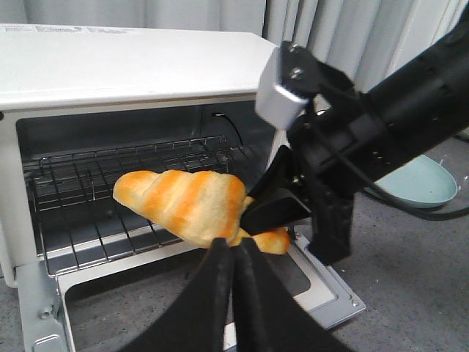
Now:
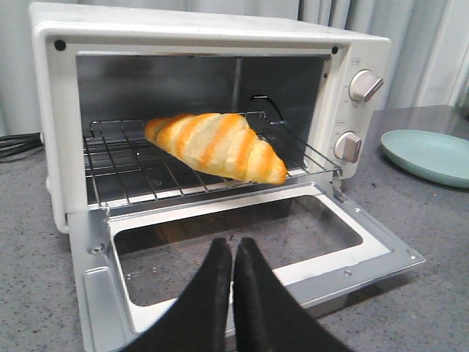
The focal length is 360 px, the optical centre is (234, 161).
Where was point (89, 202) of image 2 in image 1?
[38, 253]
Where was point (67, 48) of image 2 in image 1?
[6, 118]
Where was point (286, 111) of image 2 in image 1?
[246, 136]
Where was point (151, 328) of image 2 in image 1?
on the gripper
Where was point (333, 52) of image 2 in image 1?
hidden
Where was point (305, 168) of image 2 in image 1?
hidden
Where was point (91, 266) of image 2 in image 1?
[41, 335]
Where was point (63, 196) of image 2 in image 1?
[10, 253]
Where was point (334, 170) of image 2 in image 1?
hidden
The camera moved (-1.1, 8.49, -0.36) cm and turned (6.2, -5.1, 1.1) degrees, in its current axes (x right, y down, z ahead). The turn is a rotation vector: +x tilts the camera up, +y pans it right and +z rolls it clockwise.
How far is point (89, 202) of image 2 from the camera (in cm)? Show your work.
Match in image 1: (38, 253)
Lens distortion: small
Corrected for the turn = (38, 253) rotated by (-6.2, 5.1, -1.1) degrees = (74, 294)
Shift in y = 294 − 202 = 92 px
Pixels from centre = 294 − 161 = 133 px
Depth = (focal length × move down − pixels from centre × move ahead) / shift = (360 × 8.49 − 133 × (-0.36)) / 92 = (3056.4 − (-47.88)) / 92 = 3104.28 / 92 = 33.7 cm
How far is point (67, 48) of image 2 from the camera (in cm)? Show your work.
Match in image 1: (6, 118)
Lens distortion: small
Corrected for the turn = (6, 118) rotated by (-6.2, 5.1, -1.1) degrees = (49, 162)
Shift in y = 162 − 48 = 114 px
Pixels from centre = 162 − 161 = 1 px
Depth = (focal length × move down − pixels from centre × move ahead) / shift = (360 × 8.49 − 1 × (-0.36)) / 114 = (3056.4 − (-0.36)) / 114 = 3056.76 / 114 = 26.8 cm
